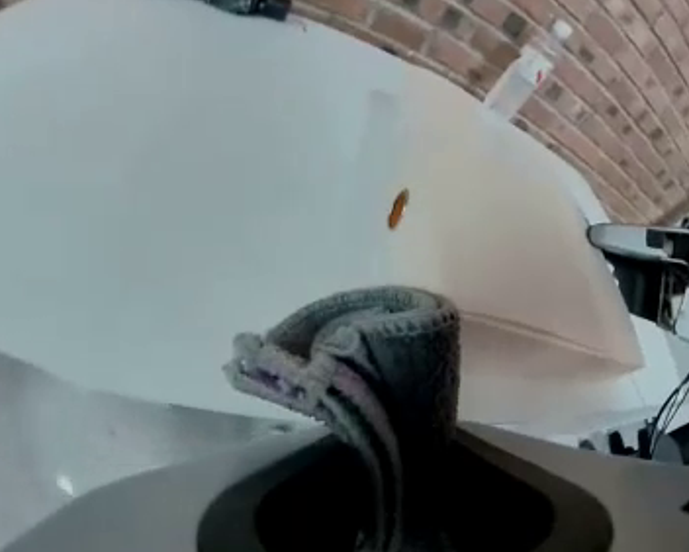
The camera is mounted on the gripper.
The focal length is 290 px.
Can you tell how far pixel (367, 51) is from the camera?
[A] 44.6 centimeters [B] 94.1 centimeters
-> [A] 44.6 centimeters
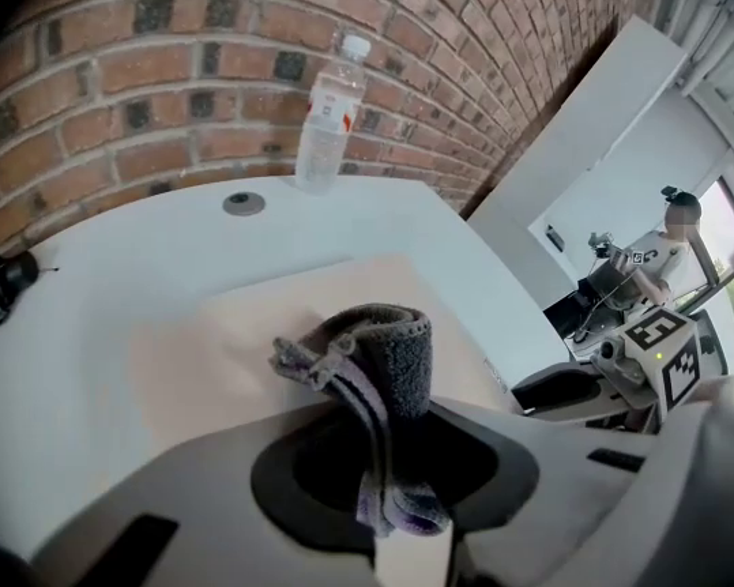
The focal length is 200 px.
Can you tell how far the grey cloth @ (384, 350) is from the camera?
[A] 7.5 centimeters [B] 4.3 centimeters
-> [A] 7.5 centimeters
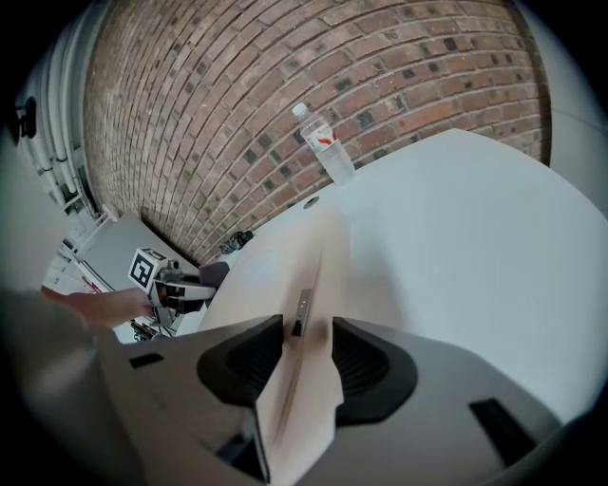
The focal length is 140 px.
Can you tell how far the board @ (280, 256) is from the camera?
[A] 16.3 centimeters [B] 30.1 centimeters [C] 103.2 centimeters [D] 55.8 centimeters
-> [A] 16.3 centimeters
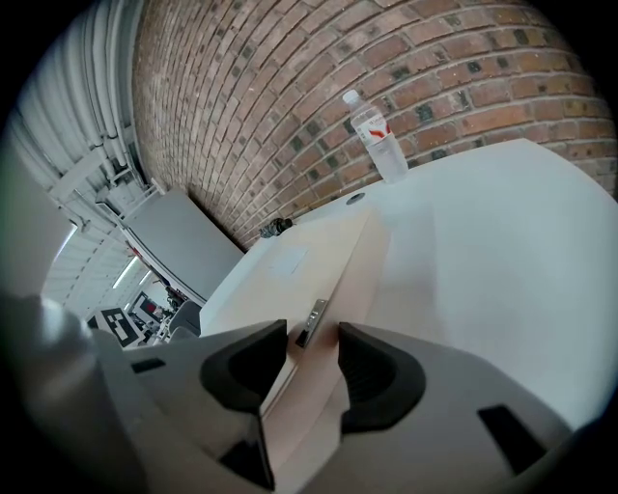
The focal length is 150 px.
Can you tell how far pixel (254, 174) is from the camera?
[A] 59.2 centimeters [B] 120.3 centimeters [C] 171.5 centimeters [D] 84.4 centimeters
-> [A] 59.2 centimeters
